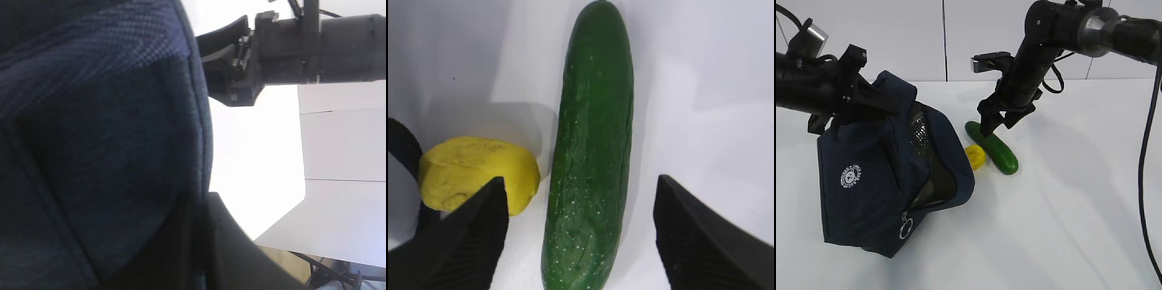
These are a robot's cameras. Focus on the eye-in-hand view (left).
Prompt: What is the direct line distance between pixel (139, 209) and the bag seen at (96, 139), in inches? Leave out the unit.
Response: 1

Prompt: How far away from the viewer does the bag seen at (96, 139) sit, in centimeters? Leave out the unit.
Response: 10

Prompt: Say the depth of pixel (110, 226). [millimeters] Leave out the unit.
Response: 105

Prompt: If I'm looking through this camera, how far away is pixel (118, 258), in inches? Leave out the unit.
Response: 4

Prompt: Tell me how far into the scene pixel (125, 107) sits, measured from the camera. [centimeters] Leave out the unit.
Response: 10

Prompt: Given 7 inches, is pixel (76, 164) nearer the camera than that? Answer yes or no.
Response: yes

